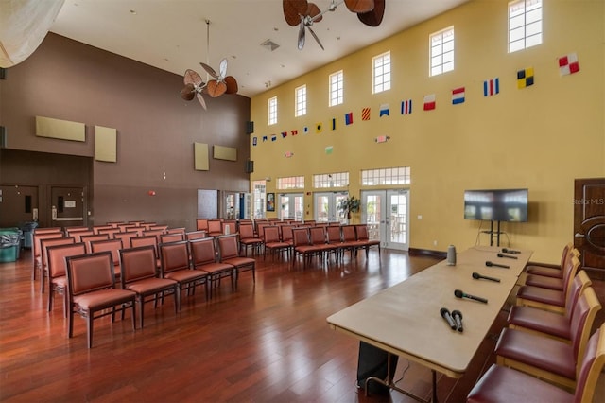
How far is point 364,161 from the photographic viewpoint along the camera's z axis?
31.3ft

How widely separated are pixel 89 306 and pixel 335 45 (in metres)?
9.65

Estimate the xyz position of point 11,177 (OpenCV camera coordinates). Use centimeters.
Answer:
(-980, -81, 949)

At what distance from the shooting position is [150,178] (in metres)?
10.9

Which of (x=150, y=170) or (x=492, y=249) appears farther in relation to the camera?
(x=150, y=170)

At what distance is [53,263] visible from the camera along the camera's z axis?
12.0 ft

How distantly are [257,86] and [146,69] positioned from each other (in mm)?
4473

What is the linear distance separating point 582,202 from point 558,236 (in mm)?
833

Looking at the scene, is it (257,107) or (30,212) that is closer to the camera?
(30,212)

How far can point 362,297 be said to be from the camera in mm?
4297

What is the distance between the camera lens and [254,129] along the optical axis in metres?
14.0

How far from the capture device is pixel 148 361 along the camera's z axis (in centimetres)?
254

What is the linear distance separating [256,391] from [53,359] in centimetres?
198

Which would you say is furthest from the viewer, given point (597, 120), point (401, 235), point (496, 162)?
point (401, 235)

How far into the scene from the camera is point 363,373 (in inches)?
84.2

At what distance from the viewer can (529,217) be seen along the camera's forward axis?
6.45m

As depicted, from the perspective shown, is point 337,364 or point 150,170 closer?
point 337,364

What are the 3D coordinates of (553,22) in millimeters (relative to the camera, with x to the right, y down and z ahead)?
(5461, -3898, 6125)

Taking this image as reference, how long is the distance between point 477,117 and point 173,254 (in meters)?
7.61

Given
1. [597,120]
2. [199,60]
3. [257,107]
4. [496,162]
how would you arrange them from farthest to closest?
[257,107] > [199,60] > [496,162] > [597,120]

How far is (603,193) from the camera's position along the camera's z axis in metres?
5.56

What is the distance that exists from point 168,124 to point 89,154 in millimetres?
3009

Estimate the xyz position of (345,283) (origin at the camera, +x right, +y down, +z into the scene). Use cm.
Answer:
(77, 147, 505)
